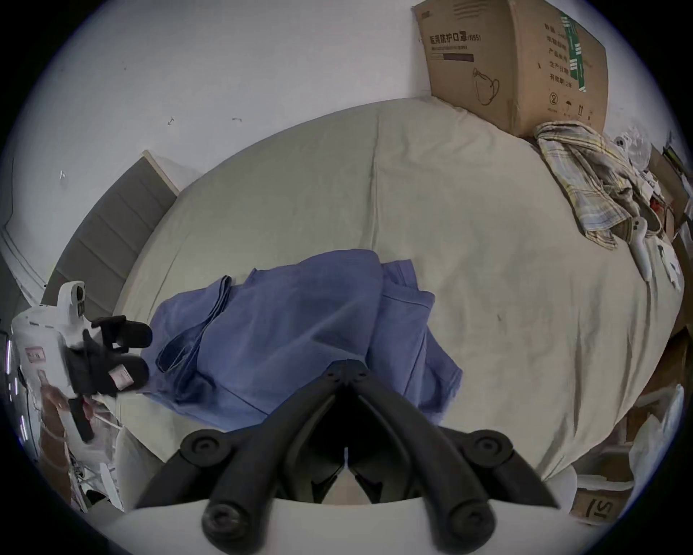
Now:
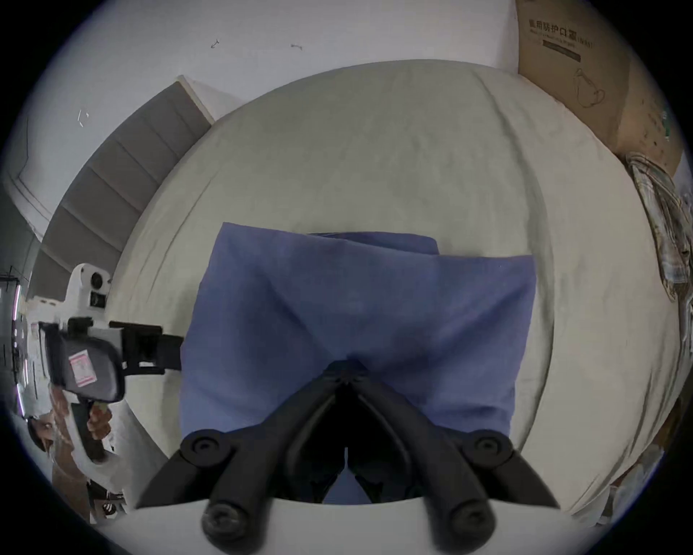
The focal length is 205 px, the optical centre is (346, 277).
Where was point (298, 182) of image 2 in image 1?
[226, 254]
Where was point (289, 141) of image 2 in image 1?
[225, 221]
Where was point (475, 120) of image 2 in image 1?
[348, 172]
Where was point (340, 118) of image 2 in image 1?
[257, 196]
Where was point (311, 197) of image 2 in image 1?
[231, 264]
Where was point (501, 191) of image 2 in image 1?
[342, 230]
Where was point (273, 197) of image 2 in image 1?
[213, 266]
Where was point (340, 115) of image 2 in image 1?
[258, 192]
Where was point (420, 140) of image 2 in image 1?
[299, 206]
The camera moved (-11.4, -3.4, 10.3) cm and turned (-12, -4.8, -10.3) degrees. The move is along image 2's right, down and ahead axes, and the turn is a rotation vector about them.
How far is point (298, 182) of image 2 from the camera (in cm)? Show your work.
Match in image 1: (226, 254)
Lens distortion: too large to triangulate
Estimated depth ≈ 21.7 cm
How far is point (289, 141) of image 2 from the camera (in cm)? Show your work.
Match in image 1: (225, 221)
Lens distortion: too large to triangulate
Estimated depth ≈ 27.7 cm
